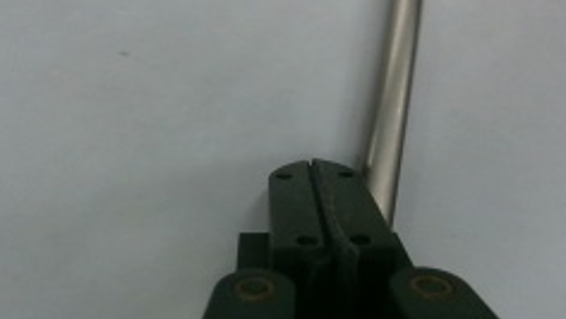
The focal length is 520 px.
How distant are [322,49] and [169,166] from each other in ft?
0.13

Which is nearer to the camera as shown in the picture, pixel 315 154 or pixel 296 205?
pixel 296 205

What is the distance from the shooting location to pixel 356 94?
10.8 cm

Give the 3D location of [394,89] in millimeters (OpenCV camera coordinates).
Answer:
(23, -14, 109)

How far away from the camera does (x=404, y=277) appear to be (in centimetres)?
6.9

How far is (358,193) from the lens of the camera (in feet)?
0.28

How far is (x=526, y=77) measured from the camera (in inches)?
4.44

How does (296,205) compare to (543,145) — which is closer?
(296,205)

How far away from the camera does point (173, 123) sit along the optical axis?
10.4cm

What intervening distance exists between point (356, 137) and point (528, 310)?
57 mm

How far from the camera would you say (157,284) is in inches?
4.20

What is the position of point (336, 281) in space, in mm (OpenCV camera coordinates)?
(7, 17, 72)

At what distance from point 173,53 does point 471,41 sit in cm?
6.2

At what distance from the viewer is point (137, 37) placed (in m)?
0.10

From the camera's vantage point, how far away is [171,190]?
10.5 centimetres

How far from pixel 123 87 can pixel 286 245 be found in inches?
2.04

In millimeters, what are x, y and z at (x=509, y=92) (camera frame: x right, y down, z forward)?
(48, -14, 112)

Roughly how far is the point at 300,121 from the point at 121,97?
0.119ft

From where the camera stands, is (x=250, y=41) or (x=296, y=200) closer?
(x=296, y=200)

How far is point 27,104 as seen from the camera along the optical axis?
10.0cm
